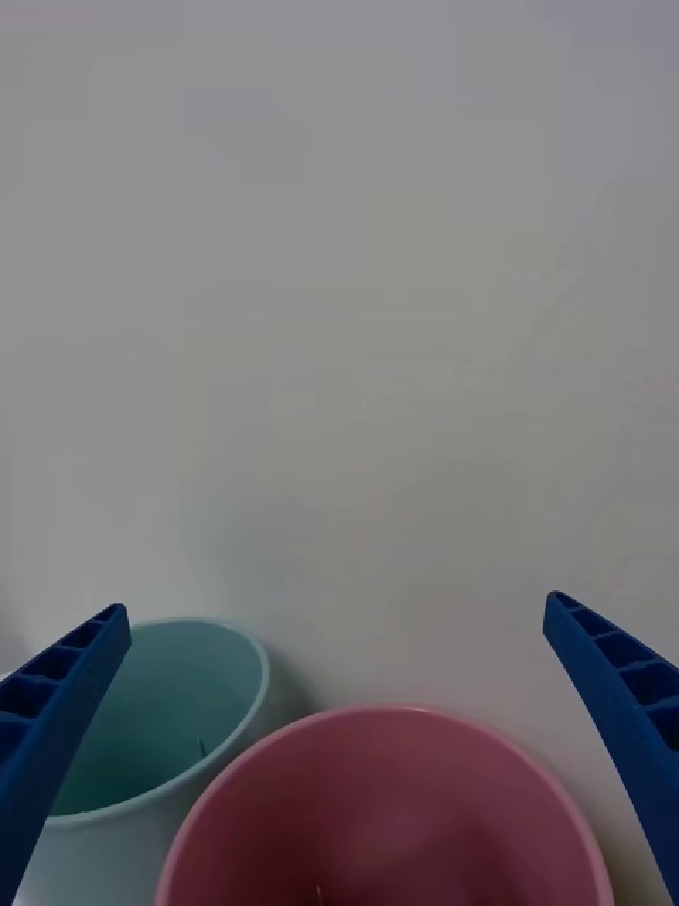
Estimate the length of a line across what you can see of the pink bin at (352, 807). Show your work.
Actual size ≈ 16.2 cm
Edge pixels: (194, 806), (575, 806)
Size in pixels = 575 - 194 = 381 px
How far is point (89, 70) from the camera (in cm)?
32.6
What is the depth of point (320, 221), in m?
0.257
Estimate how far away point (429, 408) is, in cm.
25.0
